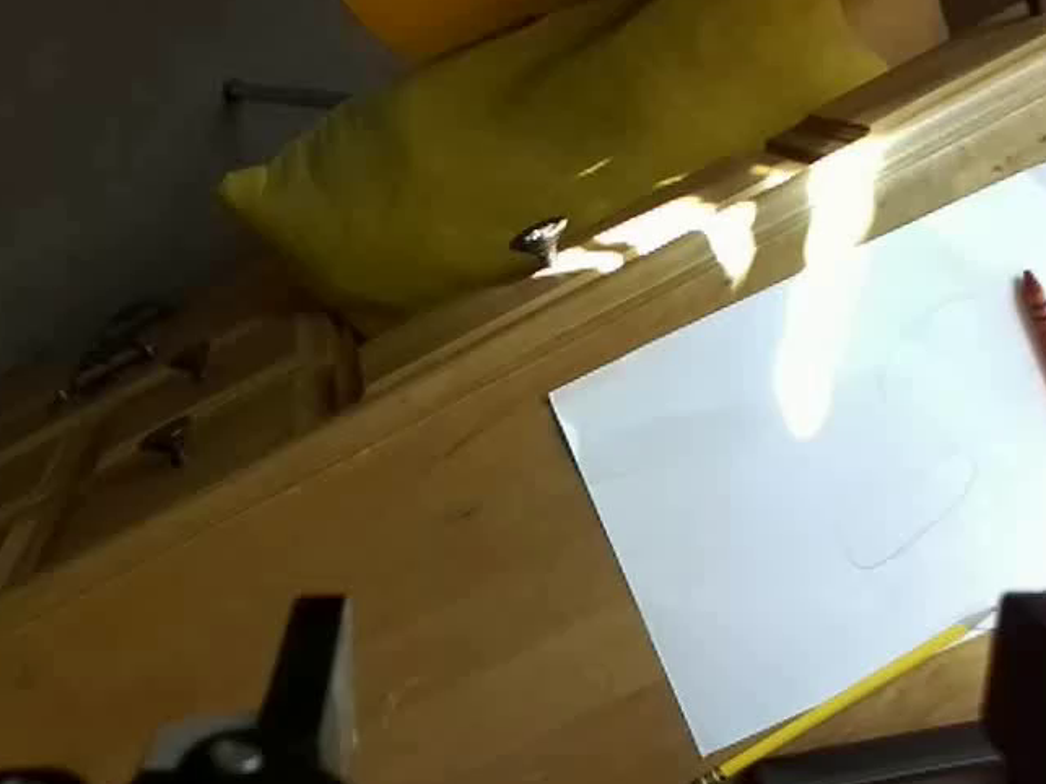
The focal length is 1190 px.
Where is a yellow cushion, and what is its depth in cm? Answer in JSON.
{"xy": [542, 126], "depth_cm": 74.1}
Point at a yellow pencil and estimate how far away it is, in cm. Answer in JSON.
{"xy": [835, 703], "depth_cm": 60.7}
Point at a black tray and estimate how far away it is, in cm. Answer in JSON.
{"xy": [867, 762], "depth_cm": 59.6}
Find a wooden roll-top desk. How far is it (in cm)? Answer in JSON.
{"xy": [444, 547], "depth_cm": 55.2}
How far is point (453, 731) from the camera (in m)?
0.59
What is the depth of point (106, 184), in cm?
120.6
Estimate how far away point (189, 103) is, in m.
1.19
